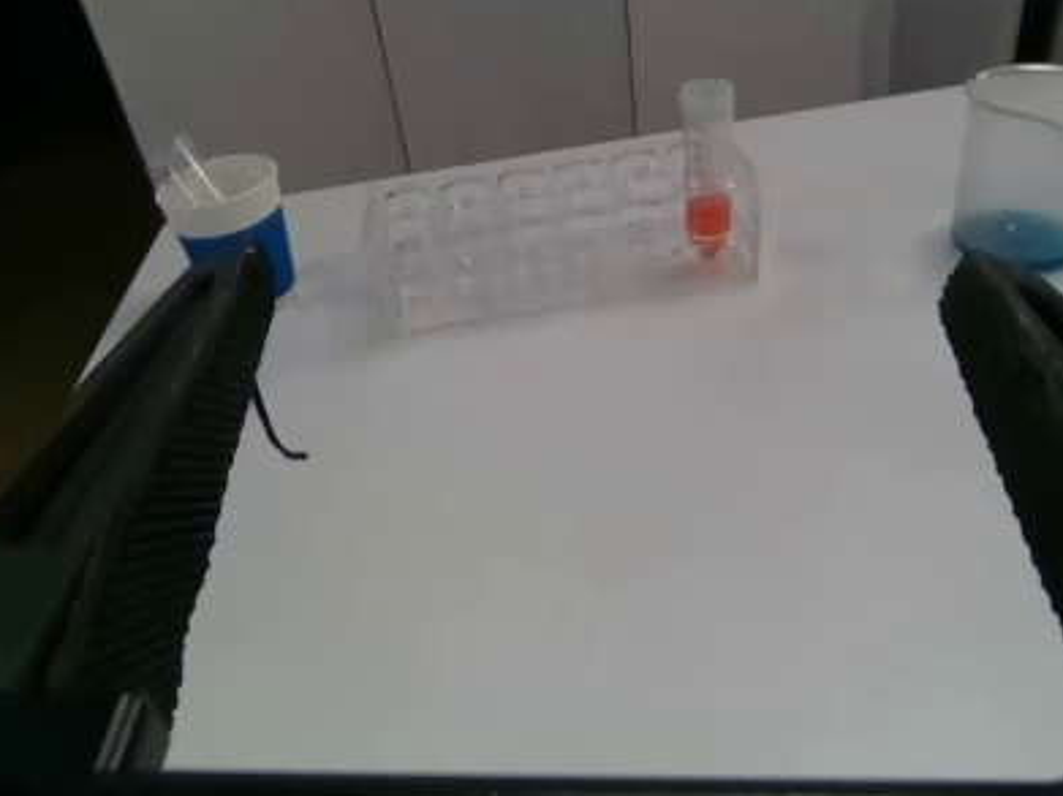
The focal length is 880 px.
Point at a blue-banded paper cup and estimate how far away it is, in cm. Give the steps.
Location: (229, 224)
Opposite edges: (179, 239), (284, 221)
Span in the image = √((284 - 179)² + (239 - 221)²) = 107 px
Real span ≈ 6.5 cm
Depth = focal length × real span / span in the image = 880 × 6.5 / 107 = 53.5 cm
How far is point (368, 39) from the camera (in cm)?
137.2
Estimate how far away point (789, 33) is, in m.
1.257
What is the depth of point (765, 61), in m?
1.303
